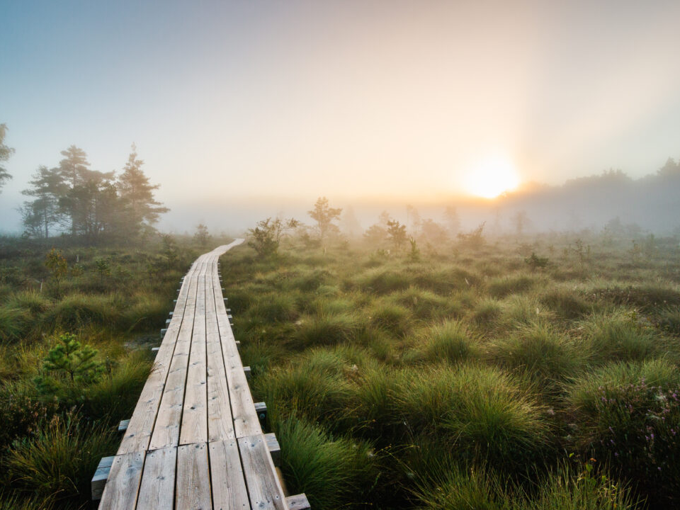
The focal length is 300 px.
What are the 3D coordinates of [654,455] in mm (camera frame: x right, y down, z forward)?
(2725, 1747, 2745)

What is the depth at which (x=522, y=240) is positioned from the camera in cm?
3860

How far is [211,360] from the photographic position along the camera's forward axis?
4.76m

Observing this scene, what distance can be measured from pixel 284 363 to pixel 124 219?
101 ft

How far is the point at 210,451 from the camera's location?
2.71m

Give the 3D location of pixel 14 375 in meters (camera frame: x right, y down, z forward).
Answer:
(-5.00, 1.86, 4.32)

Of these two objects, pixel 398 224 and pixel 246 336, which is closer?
pixel 246 336

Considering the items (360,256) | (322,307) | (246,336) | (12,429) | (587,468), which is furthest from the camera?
(360,256)

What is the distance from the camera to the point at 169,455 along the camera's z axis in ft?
8.60

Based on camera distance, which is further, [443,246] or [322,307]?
[443,246]

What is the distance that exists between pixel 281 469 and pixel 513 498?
1939 millimetres

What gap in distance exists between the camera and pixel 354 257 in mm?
20452

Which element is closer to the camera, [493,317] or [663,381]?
[663,381]

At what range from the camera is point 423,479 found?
270 cm

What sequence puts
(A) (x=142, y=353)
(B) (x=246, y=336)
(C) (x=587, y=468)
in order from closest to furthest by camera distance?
(C) (x=587, y=468) < (A) (x=142, y=353) < (B) (x=246, y=336)

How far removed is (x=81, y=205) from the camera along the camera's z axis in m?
24.8

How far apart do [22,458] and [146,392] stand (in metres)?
1.34

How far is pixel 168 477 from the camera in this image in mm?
2391

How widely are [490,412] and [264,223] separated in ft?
54.7

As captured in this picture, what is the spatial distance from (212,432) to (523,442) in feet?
10.5

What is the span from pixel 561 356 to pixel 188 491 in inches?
206

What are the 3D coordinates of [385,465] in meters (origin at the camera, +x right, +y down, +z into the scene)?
(0.48, 2.24, 3.21)

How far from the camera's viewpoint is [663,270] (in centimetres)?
1395
